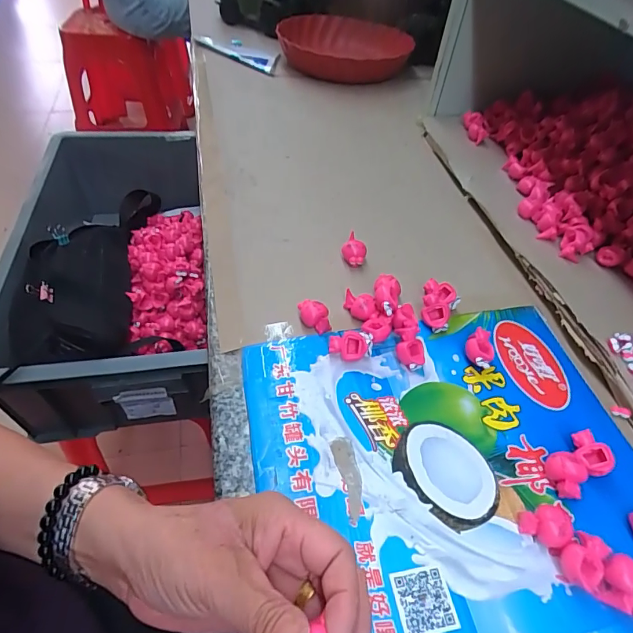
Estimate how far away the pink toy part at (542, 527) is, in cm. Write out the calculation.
Endpoints: (518, 527), (573, 527)
Physical size: about 3.7 cm
Size in the image = 573 - 518 = 55 px
Focal length: about 430 px
Depth = focal length * physical size / size in the image = 430 * 3.7 / 55 = 28.9 cm
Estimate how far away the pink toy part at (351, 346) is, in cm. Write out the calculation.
Endpoints: (328, 346), (369, 346)
Physical size: about 3.6 cm
Size in the image = 369 - 328 = 41 px
Depth = focal length * physical size / size in the image = 430 * 3.6 / 41 = 37.8 cm
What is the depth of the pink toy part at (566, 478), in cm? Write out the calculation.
Endpoints: (566, 452), (566, 498)
Physical size: about 3.4 cm
Size in the image = 498 - 452 = 46 px
Depth = focal length * physical size / size in the image = 430 * 3.4 / 46 = 31.8 cm
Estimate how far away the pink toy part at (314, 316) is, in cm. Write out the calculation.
Endpoints: (317, 300), (317, 333)
Physical size: about 3.0 cm
Size in the image = 333 - 300 = 33 px
Depth = focal length * physical size / size in the image = 430 * 3.0 / 33 = 39.1 cm
